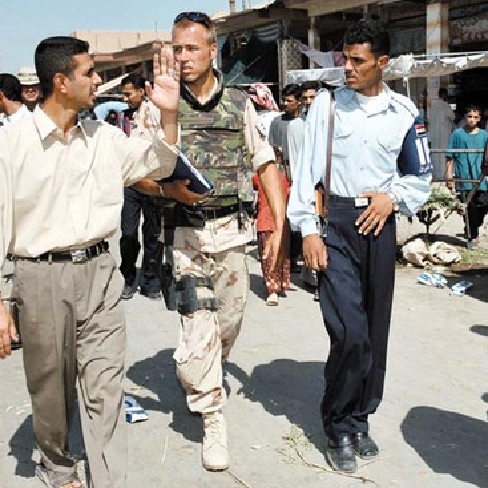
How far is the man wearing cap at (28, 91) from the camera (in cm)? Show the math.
Edges: (23, 67), (34, 109)
Real size ≈ 30.8 cm
Size in the image = √((34 − 23)² + (109 − 67)²) = 43 px
Focal length ≈ 740 px
Distance from the camera = focal length × real size ÷ size in the image = 740 × 30.8 ÷ 43 = 530.0 cm
